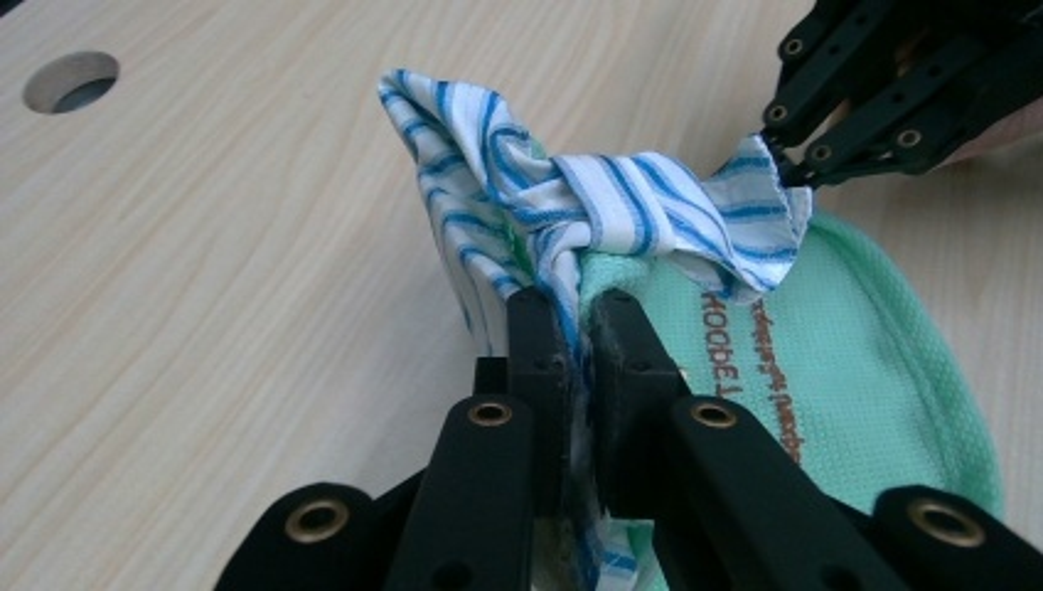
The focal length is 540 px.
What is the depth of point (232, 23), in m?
0.31
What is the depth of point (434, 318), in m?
0.22
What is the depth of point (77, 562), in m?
0.18
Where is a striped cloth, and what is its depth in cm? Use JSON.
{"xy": [527, 210], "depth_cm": 10.0}
